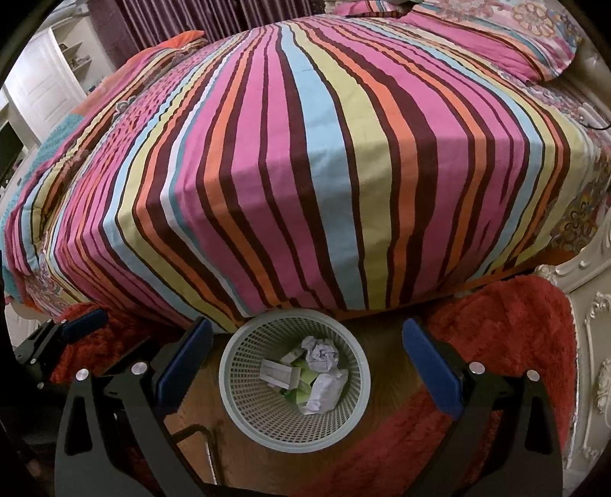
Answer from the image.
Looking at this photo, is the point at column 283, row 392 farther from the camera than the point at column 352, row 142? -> Yes
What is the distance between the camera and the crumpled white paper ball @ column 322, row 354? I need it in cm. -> 46.6 centimetres
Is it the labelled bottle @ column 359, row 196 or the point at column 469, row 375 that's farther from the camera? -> This image doesn't seem to have a labelled bottle in it.
